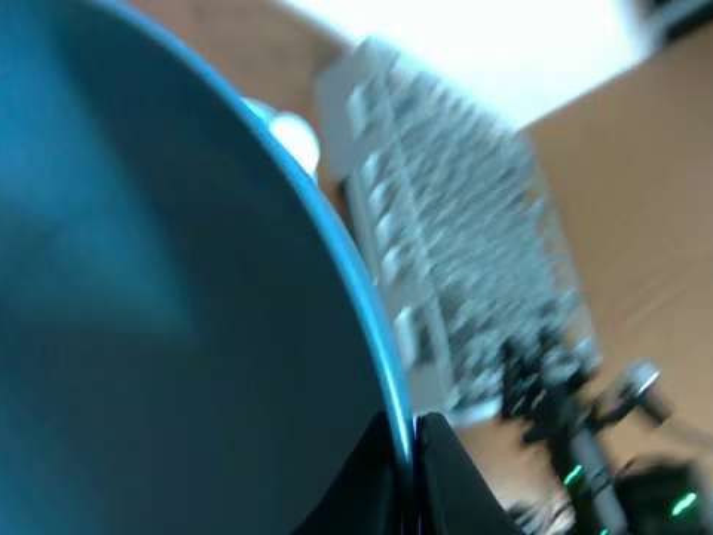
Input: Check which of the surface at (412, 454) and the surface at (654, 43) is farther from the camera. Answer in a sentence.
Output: In this photo, of the surface at (412, 454) and the surface at (654, 43), the more distant one is the surface at (654, 43).
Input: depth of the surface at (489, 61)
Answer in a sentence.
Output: The z-distance from the camera to the surface at (489, 61) is 88.2 centimetres.
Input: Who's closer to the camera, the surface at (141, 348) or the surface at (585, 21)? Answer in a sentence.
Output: Weighing the surface at (141, 348) against the surface at (585, 21) for camera distance, the nearer is the surface at (141, 348).
